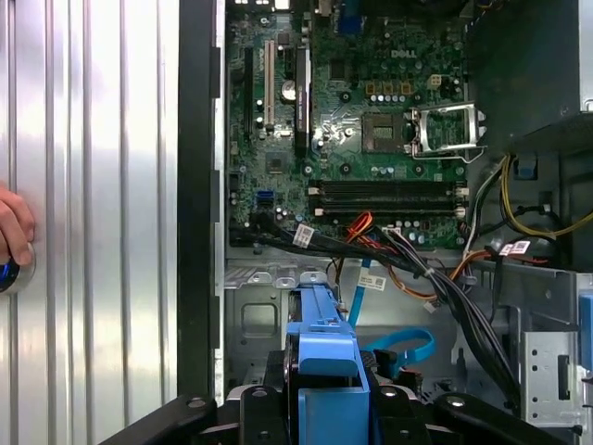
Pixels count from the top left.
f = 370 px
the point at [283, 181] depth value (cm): 37.5
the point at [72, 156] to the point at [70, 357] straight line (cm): 21.4
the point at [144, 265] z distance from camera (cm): 38.9
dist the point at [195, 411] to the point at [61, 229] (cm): 36.4
